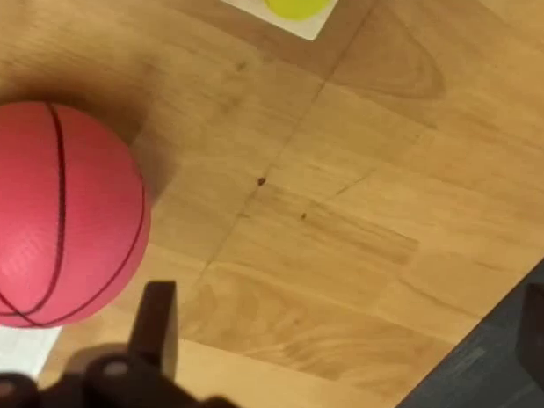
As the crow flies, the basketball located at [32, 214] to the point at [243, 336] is 0.253 m.
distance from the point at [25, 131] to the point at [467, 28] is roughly 0.249 m
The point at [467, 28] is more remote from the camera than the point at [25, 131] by 0.077 m.
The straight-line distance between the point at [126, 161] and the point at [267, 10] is 0.108 m.
